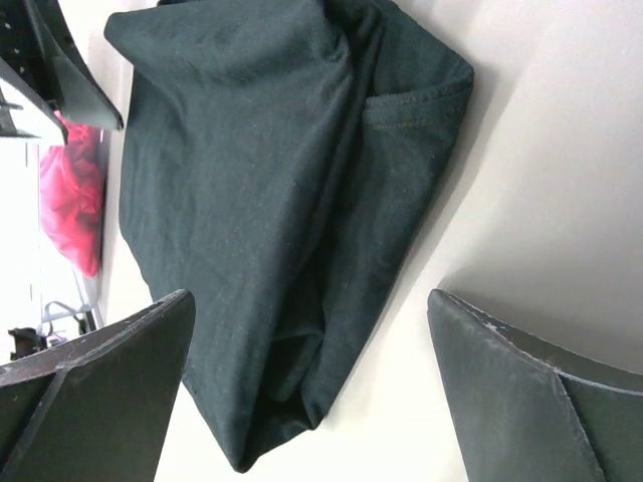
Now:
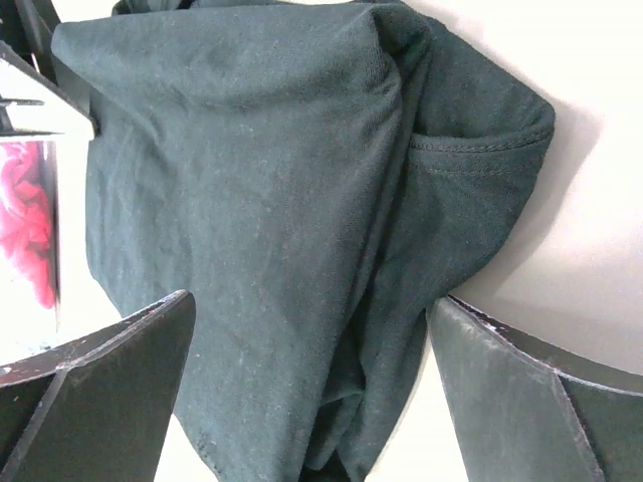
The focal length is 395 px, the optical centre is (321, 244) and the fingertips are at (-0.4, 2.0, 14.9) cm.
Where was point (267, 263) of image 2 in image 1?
[248, 211]
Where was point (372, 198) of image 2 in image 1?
[325, 149]
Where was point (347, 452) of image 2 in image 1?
[306, 388]
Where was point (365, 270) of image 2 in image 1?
[320, 216]
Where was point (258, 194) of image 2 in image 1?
[247, 153]
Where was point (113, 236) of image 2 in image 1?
[139, 198]
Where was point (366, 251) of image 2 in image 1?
[321, 199]
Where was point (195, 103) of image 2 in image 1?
[207, 78]
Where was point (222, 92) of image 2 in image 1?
[222, 65]
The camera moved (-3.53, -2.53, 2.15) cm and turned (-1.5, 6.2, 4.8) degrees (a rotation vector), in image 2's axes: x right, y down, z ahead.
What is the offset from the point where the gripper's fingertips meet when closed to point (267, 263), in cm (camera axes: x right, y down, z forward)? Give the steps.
Match in image 1: (248, 211)
Lens distortion: small
Without the rotation = (248, 211) rotated by (1.5, -6.2, -4.8) degrees = (199, 208)
Parallax in x = 199 − 267 = -68 px
Pixels from centre = 199 − 321 = -122 px
Depth = (focal length × move right − pixels from centre × move ahead) / parallax = (395 × (-3.53) − (-122) × 2.15) / (-68) = (-1394.35 − (-262.3)) / (-68) = -1132.05 / (-68) = 16.6 cm
Right of the camera = (x − centre x) × depth / focal length = (267 − 321) × 16.6 / 395 = -2.3 cm
Down from the camera = (y − centre y) × depth / focal length = (263 − 244) × 16.6 / 395 = 0.8 cm
From the fingertips = (right, down, depth) − fingertips = (-2.3, 0.8, 16.6) − (-0.4, 2.0, 14.9) = (-1.9, -1.2, 1.7) cm
Between the fingers? no
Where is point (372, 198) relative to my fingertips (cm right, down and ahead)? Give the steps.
Match in image 1: (325, 149)
Lens distortion: small
Without the rotation = (325, 149) rotated by (1.5, -6.2, -4.8) degrees = (274, 139)
Parallax in x = 274 − 372 = -98 px
Pixels from centre = 274 − 321 = -47 px
Depth = (focal length × move right − pixels from centre × move ahead) / parallax = (395 × (-3.53) − (-47) × 2.15) / (-98) = (-1394.35 − (-101.05)) / (-98) = -1293.3 / (-98) = 13.2 cm
Right of the camera = (x − centre x) × depth / focal length = (372 − 321) × 13.2 / 395 = 1.7 cm
Down from the camera = (y − centre y) × depth / focal length = (198 − 244) × 13.2 / 395 = -1.5 cm
From the fingertips = (right, down, depth) − fingertips = (1.7, -1.5, 13.2) − (-0.4, 2.0, 14.9) = (2.1, -3.5, -1.7) cm
Between the fingers? no
